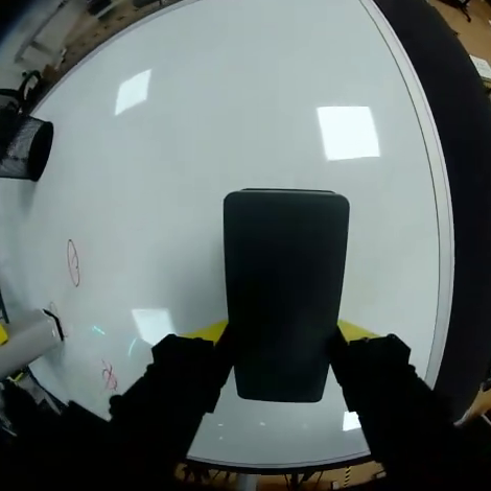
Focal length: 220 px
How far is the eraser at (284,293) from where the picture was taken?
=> Approximately 9.2 cm.
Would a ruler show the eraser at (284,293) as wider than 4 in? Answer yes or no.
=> no
